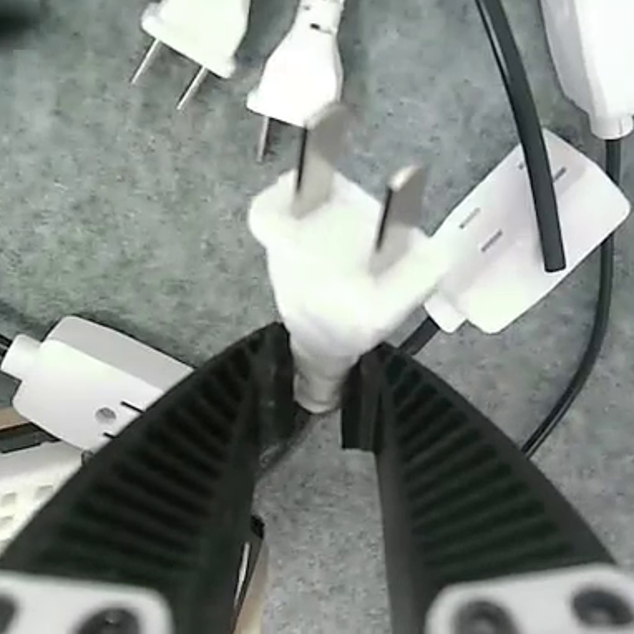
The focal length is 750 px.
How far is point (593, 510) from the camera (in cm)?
25.1
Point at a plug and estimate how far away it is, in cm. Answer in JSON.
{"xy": [352, 264], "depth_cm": 10.6}
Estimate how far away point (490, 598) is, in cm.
7.6
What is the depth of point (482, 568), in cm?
8.3
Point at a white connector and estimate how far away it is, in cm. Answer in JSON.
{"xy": [90, 377], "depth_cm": 20.8}
